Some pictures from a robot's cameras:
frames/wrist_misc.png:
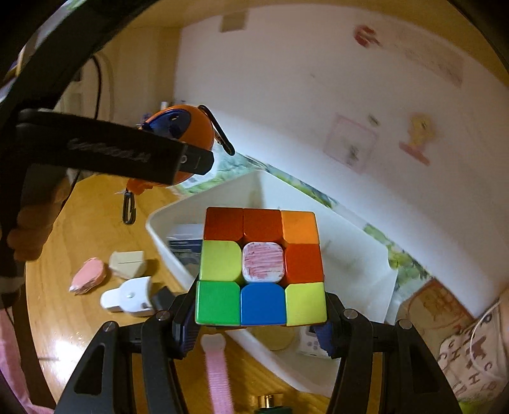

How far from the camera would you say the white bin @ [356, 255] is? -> Maybe 309 millimeters.
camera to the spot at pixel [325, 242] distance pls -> Somewhere near 343 millimeters.
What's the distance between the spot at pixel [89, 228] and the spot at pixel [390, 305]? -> It's about 609 millimeters.
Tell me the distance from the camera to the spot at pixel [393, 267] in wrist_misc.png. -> Its depth is about 270 millimeters.
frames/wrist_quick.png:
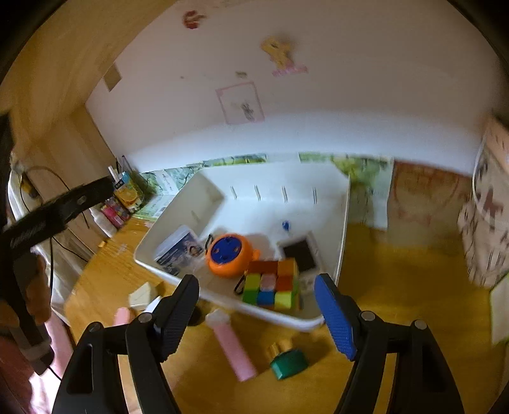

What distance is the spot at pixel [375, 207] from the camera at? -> The spot at pixel [375, 207] sits about 302 millimeters away.
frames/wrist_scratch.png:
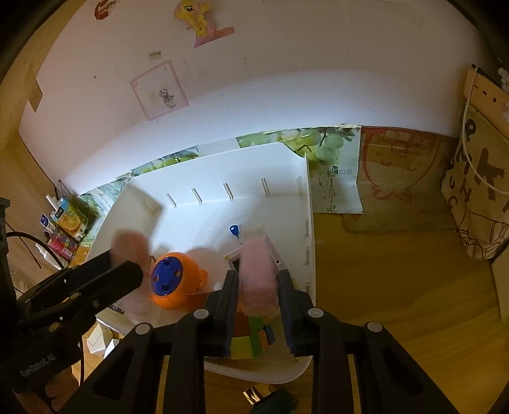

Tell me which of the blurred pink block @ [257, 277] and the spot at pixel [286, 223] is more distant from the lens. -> My answer is the spot at pixel [286, 223].
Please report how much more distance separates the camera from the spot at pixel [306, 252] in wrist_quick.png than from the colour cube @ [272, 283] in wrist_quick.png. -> That's about 65 millimeters.
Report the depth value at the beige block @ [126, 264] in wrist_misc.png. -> Roughly 243 millimeters from the viewpoint.
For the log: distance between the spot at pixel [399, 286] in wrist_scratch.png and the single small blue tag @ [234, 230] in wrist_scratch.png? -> approx 224 millimeters
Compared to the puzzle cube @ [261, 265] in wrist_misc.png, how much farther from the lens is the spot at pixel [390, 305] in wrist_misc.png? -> The spot at pixel [390, 305] in wrist_misc.png sits 197 millimeters further back.
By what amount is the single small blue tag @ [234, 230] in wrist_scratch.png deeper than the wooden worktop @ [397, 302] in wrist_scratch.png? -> Just about 109 millimeters.
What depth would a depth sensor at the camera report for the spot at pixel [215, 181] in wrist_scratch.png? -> Depth: 289 millimeters.
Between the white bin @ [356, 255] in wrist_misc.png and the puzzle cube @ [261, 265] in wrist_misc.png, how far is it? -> Estimated: 286 millimeters.
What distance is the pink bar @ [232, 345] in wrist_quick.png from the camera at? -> It's roughly 211 millimeters from the lens.
